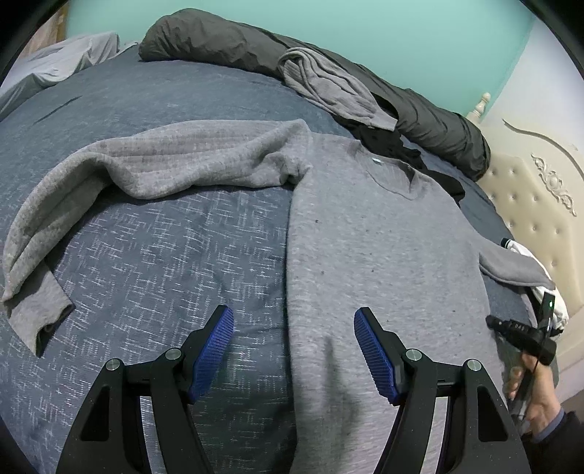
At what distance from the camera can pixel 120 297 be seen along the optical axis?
0.13 m

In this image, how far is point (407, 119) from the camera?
2.439 ft

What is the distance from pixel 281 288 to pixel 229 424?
12.1cm

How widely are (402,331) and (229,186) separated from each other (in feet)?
0.78

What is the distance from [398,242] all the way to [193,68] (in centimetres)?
75.9

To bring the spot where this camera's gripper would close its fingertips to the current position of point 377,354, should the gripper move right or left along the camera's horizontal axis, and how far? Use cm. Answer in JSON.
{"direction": "right", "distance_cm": 3.4}

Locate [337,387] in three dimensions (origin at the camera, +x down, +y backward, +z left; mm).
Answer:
(101, -139, -33)

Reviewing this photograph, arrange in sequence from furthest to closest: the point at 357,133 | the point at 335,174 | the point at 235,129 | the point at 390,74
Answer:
the point at 390,74
the point at 357,133
the point at 335,174
the point at 235,129

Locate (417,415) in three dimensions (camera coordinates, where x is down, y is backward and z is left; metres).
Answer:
(0.046, -0.042, -0.034)

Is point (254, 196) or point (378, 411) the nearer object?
point (378, 411)

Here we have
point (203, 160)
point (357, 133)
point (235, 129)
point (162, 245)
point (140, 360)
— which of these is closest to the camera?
point (140, 360)

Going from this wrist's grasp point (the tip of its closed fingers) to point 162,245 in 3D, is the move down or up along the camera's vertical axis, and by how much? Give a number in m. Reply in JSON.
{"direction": "up", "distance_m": 0.037}

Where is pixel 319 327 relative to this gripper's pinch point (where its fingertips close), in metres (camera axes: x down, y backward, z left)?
(0.025, -0.032, -0.021)

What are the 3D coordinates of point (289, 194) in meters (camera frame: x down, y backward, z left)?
(-0.064, -0.262, 0.004)

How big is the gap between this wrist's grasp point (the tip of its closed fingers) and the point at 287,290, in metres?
0.05

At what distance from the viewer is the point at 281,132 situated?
289mm

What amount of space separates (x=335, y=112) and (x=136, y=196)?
0.62 metres

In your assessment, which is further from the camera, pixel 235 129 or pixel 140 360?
pixel 235 129

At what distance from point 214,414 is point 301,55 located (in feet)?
2.78

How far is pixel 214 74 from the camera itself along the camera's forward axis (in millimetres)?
495

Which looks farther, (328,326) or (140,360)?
(328,326)

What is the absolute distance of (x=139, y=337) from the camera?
120mm

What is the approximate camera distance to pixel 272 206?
0.794 feet

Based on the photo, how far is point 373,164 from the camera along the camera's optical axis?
1.404ft

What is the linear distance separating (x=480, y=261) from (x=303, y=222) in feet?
1.50

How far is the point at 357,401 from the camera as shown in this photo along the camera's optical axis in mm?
137

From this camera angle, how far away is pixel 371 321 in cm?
9.6
